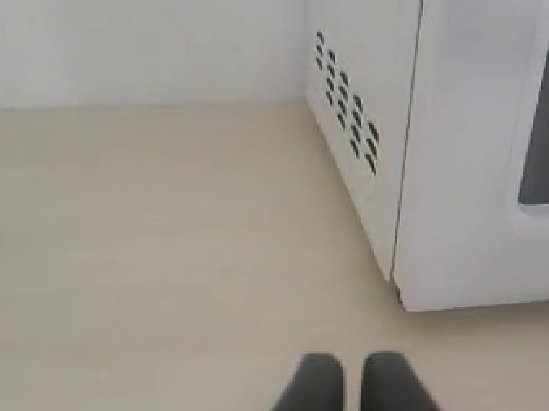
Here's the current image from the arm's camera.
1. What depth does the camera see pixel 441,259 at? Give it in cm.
40 centimeters
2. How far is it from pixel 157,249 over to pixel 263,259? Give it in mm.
66 millimeters
